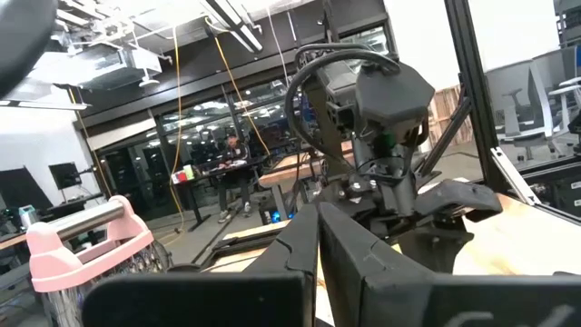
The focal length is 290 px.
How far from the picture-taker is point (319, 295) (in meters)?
0.51

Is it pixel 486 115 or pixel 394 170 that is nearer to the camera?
pixel 394 170

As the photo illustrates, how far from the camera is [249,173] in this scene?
412.7cm

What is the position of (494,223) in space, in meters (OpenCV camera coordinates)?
(0.393, 0.112, 0.568)

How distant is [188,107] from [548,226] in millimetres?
4731

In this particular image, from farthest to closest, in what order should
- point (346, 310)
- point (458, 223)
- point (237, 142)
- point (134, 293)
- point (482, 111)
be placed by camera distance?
point (237, 142) → point (482, 111) → point (458, 223) → point (346, 310) → point (134, 293)

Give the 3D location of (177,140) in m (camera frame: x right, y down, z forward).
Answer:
(-1.851, -0.417, 4.718)

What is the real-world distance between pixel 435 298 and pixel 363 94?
0.815 ft

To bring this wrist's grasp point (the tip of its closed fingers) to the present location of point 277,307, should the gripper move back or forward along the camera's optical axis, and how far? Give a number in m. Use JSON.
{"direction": "back", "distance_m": 0.074}

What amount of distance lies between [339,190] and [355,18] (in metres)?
4.56

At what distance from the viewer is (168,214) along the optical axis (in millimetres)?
4828

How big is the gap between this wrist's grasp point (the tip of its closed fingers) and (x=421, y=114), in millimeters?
188

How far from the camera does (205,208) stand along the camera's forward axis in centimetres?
470.7

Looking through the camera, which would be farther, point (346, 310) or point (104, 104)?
point (104, 104)

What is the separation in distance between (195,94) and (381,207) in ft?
15.56

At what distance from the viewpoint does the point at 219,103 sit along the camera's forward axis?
4.56m

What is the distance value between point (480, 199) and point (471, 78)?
580mm

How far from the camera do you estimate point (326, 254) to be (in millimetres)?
86

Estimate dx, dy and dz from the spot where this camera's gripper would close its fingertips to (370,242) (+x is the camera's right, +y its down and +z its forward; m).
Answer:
(0.009, 0.000, -0.037)

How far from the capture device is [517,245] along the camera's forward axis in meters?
0.48

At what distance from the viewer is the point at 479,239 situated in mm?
532

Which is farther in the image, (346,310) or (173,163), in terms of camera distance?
(173,163)

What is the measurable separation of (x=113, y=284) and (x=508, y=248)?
0.60m

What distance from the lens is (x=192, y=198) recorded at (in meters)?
4.60

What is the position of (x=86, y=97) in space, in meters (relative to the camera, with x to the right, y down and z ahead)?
(-3.285, -1.095, 4.645)

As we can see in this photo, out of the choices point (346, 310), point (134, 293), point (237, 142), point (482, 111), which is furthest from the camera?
point (237, 142)

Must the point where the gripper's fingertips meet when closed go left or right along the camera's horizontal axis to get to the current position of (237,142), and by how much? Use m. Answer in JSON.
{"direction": "left", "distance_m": 0.847}
